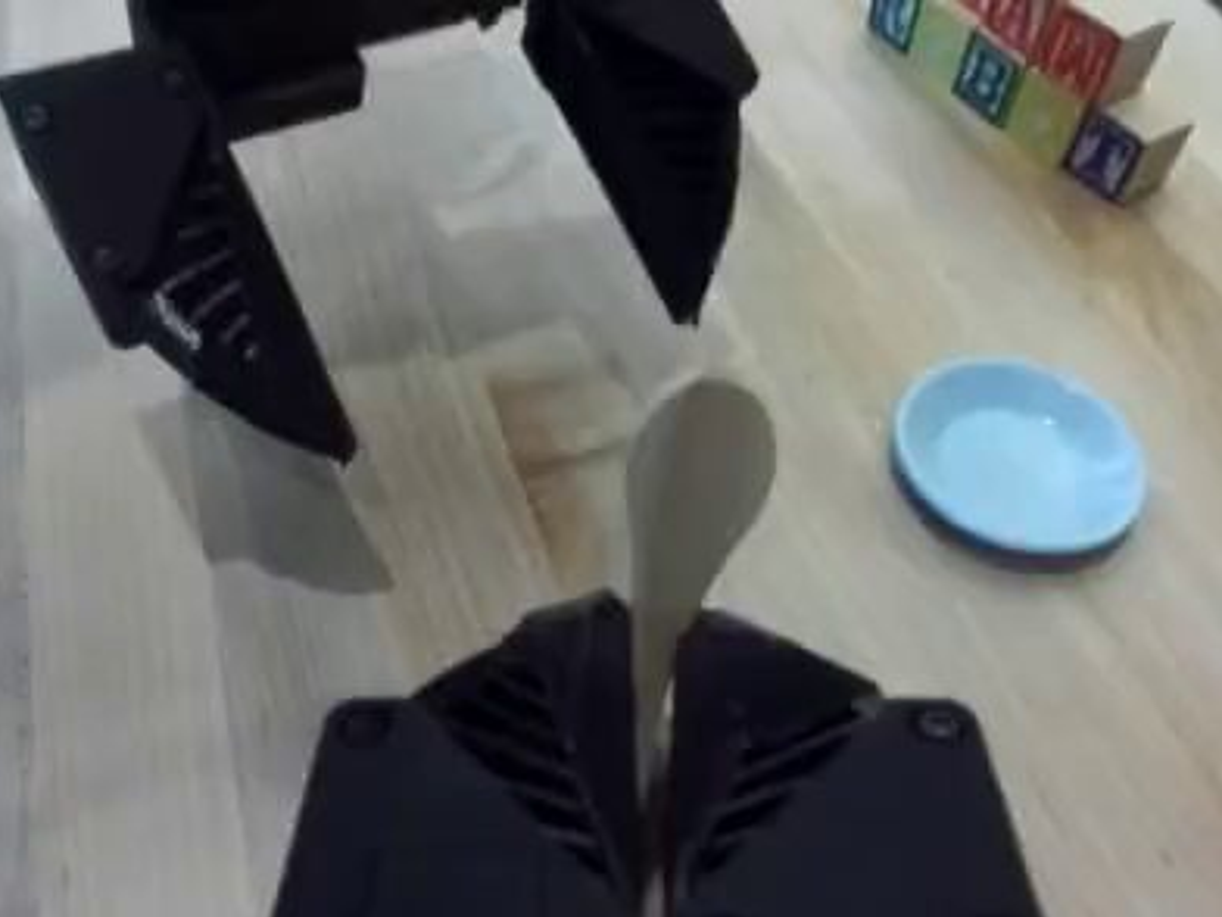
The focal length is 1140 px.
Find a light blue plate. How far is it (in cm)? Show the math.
Pixel: (1017, 453)
Endpoints: (902, 400), (1136, 517)
Span in the image = sqrt((1136 - 902)^2 + (517 - 400)^2) = 262 px
True span ≈ 7.8 cm
Distance from the camera = focal length * true span / span in the image = 1140 * 7.8 / 262 = 33.9 cm
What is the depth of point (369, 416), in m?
0.354
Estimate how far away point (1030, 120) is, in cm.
46.5
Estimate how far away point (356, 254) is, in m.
0.398
